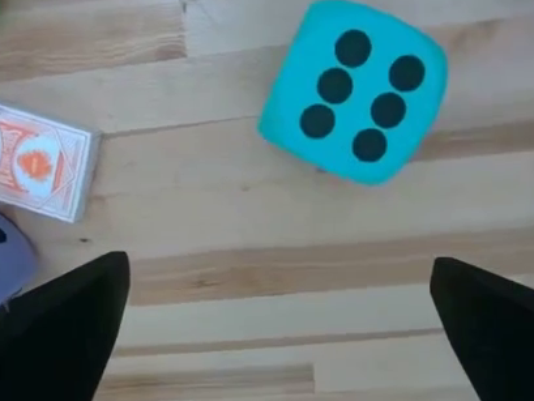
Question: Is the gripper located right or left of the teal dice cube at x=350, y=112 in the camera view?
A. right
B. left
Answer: B

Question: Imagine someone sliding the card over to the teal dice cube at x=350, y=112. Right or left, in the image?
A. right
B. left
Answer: A

